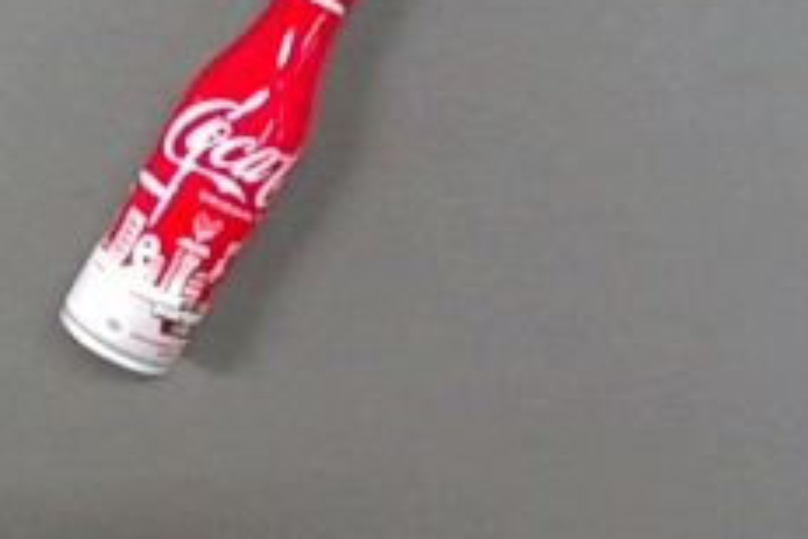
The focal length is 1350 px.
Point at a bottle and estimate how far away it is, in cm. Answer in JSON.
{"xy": [229, 141], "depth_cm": 52.5}
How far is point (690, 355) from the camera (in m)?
0.58
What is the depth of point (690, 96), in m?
0.56
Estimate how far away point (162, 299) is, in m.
0.54
